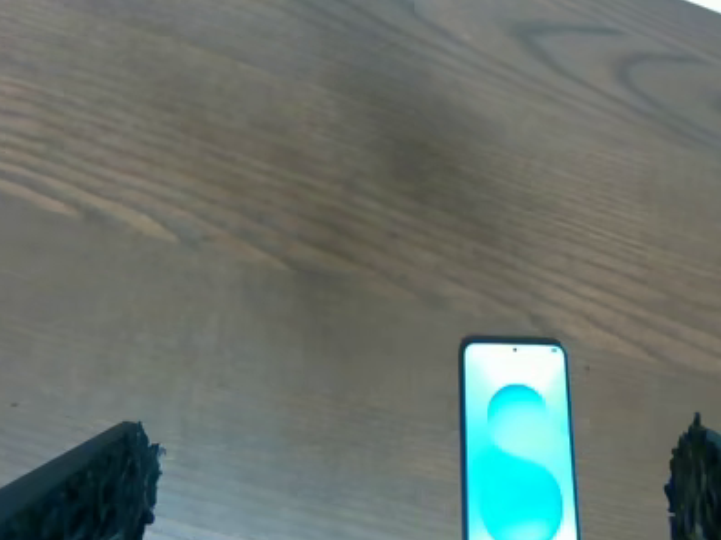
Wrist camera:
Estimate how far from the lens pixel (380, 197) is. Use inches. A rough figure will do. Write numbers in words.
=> Sixteen inches.
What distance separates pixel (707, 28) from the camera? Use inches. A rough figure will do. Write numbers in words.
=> Twenty inches.
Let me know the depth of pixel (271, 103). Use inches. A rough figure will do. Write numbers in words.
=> Seventeen inches.
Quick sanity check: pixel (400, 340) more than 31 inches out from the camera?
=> Nope.
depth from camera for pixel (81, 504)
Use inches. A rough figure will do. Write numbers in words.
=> Three inches.
